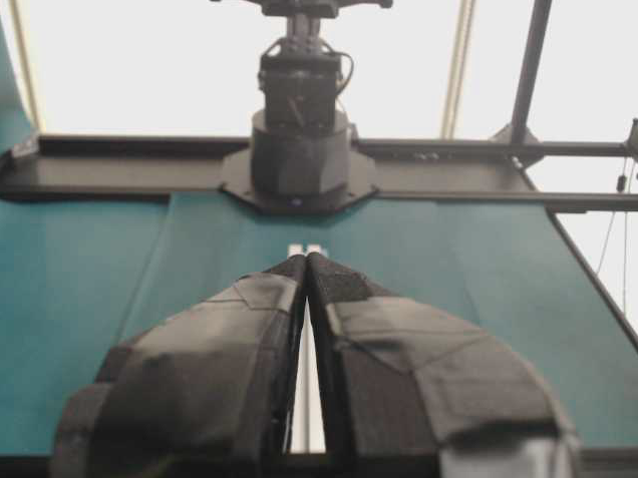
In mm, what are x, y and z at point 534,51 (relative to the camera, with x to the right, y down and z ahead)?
(314, -274, 933)

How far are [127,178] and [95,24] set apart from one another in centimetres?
51.4

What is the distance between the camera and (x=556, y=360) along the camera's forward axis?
544 mm

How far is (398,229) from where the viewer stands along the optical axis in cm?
73.1

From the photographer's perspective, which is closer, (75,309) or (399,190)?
(75,309)

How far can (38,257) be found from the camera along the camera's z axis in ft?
2.201

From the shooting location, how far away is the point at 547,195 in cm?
82.9

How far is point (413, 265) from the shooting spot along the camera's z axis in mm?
666

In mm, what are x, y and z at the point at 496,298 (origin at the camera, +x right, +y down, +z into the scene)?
(173, 58, 627)

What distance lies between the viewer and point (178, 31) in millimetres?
1210

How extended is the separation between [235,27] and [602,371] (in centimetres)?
93.5

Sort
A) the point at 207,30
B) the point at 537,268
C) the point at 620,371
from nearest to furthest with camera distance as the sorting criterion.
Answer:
the point at 620,371 < the point at 537,268 < the point at 207,30

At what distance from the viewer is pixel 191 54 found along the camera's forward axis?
123.5cm

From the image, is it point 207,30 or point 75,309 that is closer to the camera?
point 75,309

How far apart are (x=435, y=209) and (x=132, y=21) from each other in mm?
750

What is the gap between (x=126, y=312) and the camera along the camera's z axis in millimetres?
587

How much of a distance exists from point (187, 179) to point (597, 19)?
96.4 centimetres

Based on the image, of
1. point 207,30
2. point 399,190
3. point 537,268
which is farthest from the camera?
point 207,30

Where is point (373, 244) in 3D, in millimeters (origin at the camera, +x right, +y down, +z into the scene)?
(60, 5, 700)

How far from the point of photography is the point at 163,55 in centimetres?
123.7

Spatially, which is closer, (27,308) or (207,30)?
(27,308)

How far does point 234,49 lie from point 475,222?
0.679 meters

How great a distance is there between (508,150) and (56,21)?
870 millimetres
